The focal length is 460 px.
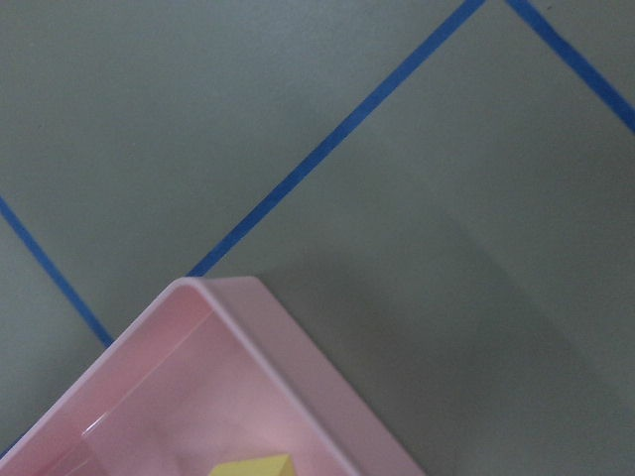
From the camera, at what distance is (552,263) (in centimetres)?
30.8

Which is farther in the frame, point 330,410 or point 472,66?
point 472,66

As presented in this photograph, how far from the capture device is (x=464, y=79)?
0.315 metres

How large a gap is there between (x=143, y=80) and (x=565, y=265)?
342 millimetres

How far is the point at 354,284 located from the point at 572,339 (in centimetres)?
15.1

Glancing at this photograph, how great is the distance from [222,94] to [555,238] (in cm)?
26.1

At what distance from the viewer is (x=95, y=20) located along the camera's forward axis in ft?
1.221

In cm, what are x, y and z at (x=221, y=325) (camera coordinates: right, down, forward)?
(-7.5, 7.0, 35.9)

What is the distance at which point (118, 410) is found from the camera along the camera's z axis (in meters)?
0.382

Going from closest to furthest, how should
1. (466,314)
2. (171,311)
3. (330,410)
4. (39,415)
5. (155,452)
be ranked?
(330,410)
(171,311)
(466,314)
(155,452)
(39,415)

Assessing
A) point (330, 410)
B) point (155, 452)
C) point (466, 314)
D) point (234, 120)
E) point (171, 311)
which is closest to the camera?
point (330, 410)

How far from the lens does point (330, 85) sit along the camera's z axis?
0.334m

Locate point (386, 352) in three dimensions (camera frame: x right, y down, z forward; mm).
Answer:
(50, 85, 333)

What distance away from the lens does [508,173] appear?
31.2cm

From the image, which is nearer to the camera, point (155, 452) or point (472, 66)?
point (472, 66)

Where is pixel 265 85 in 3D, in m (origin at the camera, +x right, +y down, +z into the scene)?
(-0.039, -0.114, 0.345)

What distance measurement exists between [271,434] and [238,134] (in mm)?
233

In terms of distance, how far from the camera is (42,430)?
30.3cm

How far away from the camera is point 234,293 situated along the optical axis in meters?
0.277

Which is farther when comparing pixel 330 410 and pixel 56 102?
pixel 56 102

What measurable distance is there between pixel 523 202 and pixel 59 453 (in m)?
0.427

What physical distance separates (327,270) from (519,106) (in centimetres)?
17.4

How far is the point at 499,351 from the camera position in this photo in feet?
1.039
